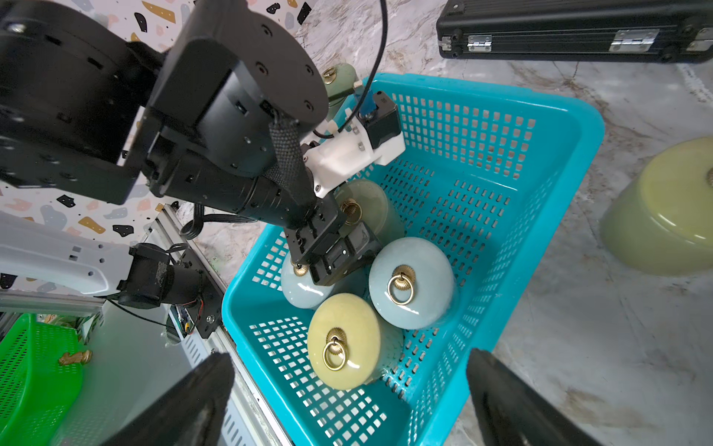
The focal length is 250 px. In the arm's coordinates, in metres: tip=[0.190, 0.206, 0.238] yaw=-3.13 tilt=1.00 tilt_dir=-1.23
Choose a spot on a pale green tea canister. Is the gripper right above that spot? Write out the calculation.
Pale green tea canister: pixel (366, 200)
Spot straight below the gripper: (440, 358)
Error right in the image ≈ -0.047 m
Error up in the image ≈ 0.148 m
Image right, in the arm's axes = (cos(yaw), sin(yaw)) = (cos(-3.13), sin(-3.13)) = (-1.000, -0.012)
Image up, in the arm's axes = (-sin(yaw), cos(yaw)) = (0.012, -1.000)
Move = error right × image right + error up × image up = -0.047 × (-1.000, -0.012) + 0.148 × (0.012, -1.000) = (0.049, -0.147) m
Target = tip + move = (0.190, 0.206) + (0.049, -0.147) = (0.239, 0.059) m
Distance to move = √(0.049² + (-0.147)²) = 0.155 m
Lined up (within 0.02 m)? 0.155 ≥ 0.02, so no
